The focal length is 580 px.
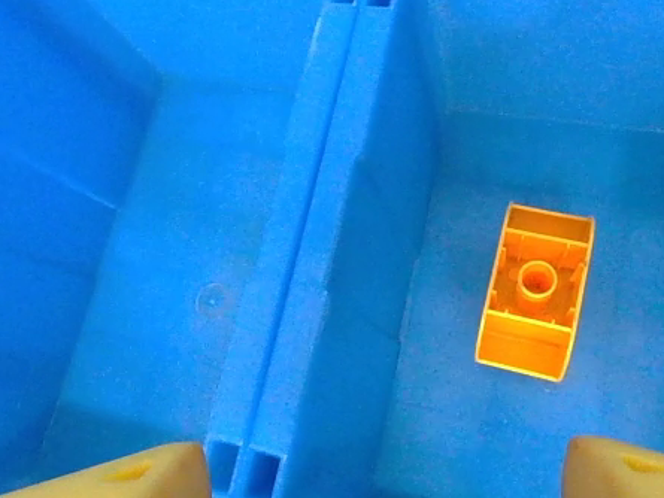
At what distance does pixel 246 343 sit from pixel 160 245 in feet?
0.510

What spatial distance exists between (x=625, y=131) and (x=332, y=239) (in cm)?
16.6

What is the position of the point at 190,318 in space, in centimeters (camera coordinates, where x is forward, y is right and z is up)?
(27.4, -6.5, -3.2)

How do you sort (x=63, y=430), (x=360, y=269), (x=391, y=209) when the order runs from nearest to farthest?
1. (x=360, y=269)
2. (x=391, y=209)
3. (x=63, y=430)

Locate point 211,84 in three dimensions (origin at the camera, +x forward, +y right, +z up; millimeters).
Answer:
(301, -61, 84)

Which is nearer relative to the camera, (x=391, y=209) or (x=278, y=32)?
(x=391, y=209)

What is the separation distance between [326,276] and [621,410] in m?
0.144

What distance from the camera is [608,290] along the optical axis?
0.229 metres

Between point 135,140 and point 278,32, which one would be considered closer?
point 278,32

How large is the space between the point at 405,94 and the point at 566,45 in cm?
6.8

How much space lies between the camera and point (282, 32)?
24.2cm

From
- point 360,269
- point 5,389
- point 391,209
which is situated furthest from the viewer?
point 5,389

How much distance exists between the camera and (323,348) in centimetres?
15.1

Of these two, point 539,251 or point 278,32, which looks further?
point 278,32

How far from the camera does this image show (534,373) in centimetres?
20.5

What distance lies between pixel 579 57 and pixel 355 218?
116mm

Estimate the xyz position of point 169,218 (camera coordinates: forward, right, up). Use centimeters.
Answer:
(29.1, -7.9, 1.5)

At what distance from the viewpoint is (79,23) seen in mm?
257

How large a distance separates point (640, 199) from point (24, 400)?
10.89 inches

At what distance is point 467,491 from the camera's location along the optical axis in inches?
8.79

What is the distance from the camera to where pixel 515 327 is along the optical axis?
0.200m

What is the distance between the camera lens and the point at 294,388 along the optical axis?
0.465ft

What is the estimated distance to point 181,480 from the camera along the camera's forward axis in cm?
8.4
